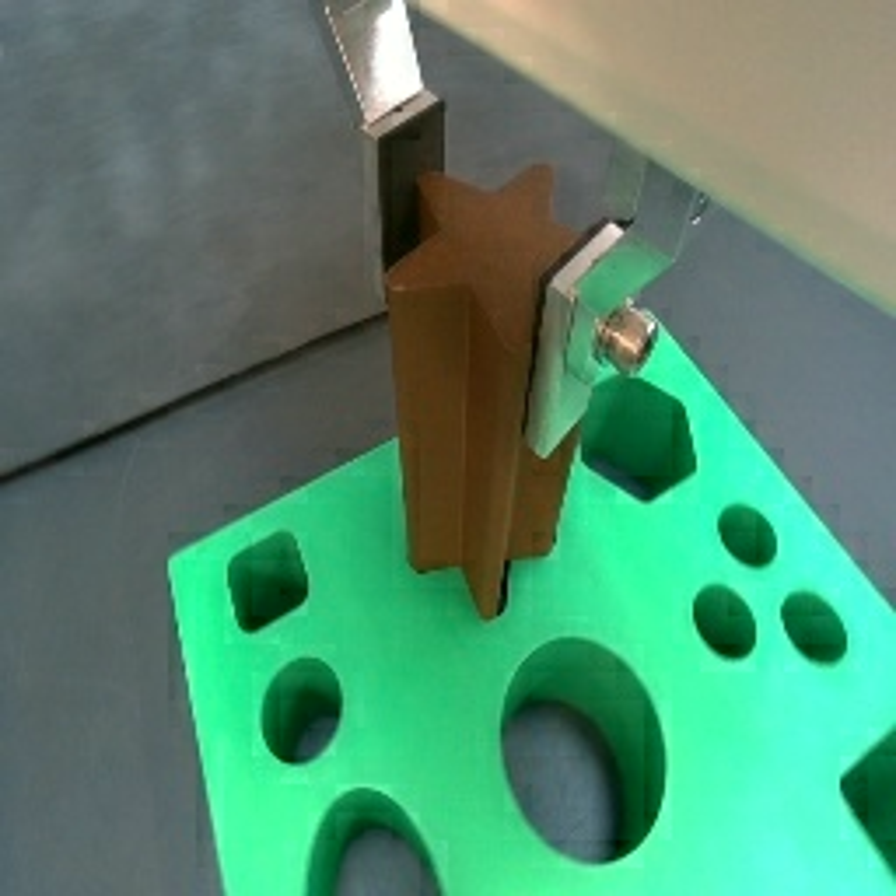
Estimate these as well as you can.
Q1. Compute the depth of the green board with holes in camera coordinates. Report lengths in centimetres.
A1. About 18.3 cm

